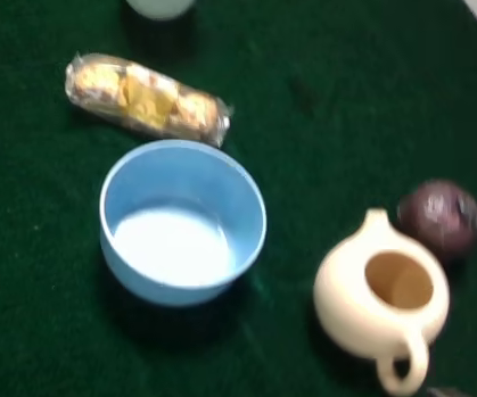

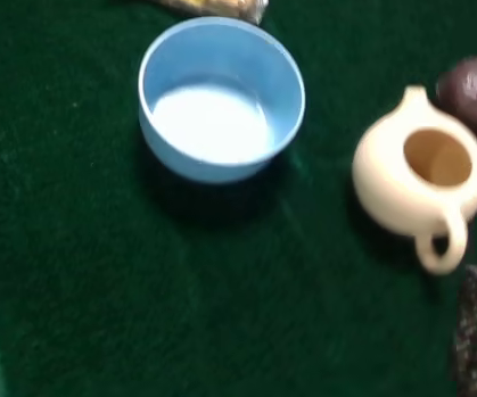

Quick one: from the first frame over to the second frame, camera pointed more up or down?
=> down
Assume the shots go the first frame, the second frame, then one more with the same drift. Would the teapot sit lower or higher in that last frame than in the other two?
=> higher
